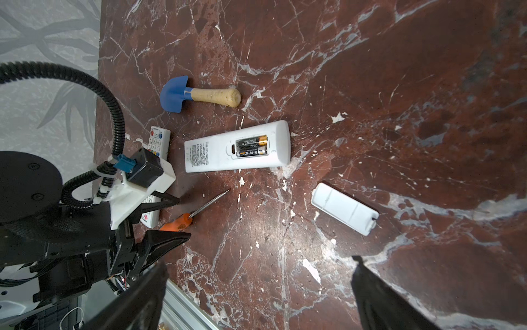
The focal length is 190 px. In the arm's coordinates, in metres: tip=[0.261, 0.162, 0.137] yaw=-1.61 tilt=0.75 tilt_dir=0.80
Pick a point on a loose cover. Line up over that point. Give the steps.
Loose cover: at (343, 208)
Spot straight below the gripper: (323, 216)
Gap right in the picture ≈ 0.022 m
Gap up in the picture ≈ 0.011 m
Picture right, in the arm's axes = (cos(yaw), sin(yaw)) = (cos(-1.61), sin(-1.61)) = (-0.039, -0.999)
Picture up, in the arm's axes = (-sin(yaw), cos(yaw)) = (0.999, -0.039)
Move = gap right · picture right + gap up · picture up = 0.022 · (-0.039, -0.999) + 0.011 · (0.999, -0.039) = (0.010, -0.022) m
New position = tip + move = (0.261, 0.162) + (0.010, -0.022) = (0.271, 0.140) m
Length of the move = √(0.010² + (-0.022)²) = 0.024 m
Lined up already (within 0.02 m)? 0.024 ≥ 0.02, so no
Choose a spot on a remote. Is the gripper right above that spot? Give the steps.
Remote: at (217, 154)
Spot straight below the gripper: (323, 216)
Gap right in the picture ≈ -0.138 m
Gap up in the picture ≈ 0.067 m
Picture right, in the arm's axes = (cos(yaw), sin(yaw)) = (cos(-1.61), sin(-1.61)) = (-0.039, -0.999)
Picture up, in the arm's axes = (-sin(yaw), cos(yaw)) = (0.999, -0.039)
Move = gap right · picture right + gap up · picture up = -0.138 · (-0.039, -0.999) + 0.067 · (0.999, -0.039) = (0.072, 0.135) m
New position = tip + move = (0.261, 0.162) + (0.072, 0.135) = (0.333, 0.297) m
Length of the move = √(0.072² + 0.135²) = 0.153 m
Lined up (within 0.02 m)? 0.153 ≥ 0.02, so no
